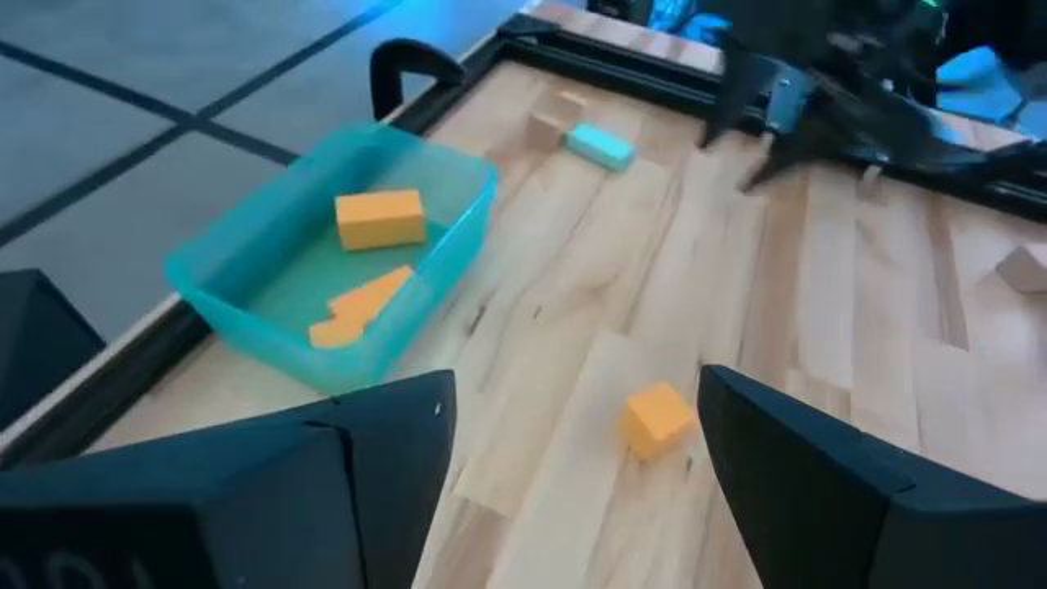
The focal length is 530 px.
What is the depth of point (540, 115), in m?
0.51
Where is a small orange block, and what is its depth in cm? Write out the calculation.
Pixel: (656, 416)
Opposite edges: (628, 447), (680, 395)
Span in pixels = sqrt((680 - 628)^2 + (447 - 395)^2) = 74 px
Real span: about 4.4 cm
Depth = focal length * real span / span in pixels = 530 * 4.4 / 74 = 31.5 cm
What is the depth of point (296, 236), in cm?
37.7
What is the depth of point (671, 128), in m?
0.56
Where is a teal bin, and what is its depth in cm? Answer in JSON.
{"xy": [328, 246], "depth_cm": 39.7}
